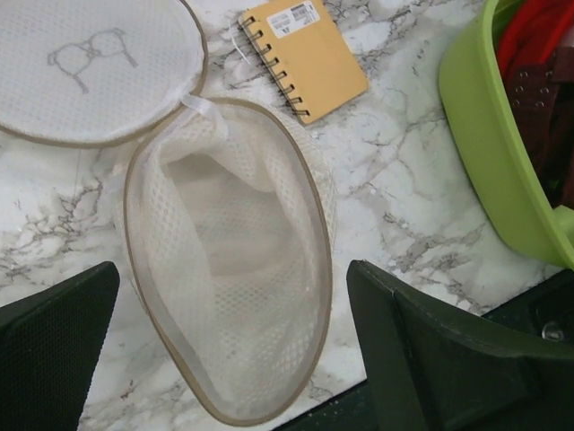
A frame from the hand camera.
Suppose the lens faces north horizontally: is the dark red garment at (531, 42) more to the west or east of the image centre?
East.
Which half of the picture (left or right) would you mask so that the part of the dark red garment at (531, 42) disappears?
Right.
